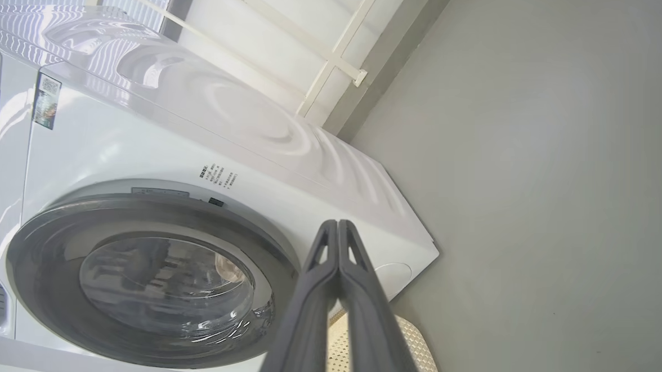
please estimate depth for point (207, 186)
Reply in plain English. The distance from the camera to point (207, 186) is 0.412 meters.
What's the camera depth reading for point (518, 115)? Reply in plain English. The camera's distance to point (518, 115) comes out to 0.604 meters.
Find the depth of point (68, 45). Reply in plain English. The camera depth at point (68, 45) is 0.381 meters.
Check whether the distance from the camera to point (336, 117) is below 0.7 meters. no
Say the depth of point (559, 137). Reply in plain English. The range from the camera to point (559, 137) is 0.507 meters.
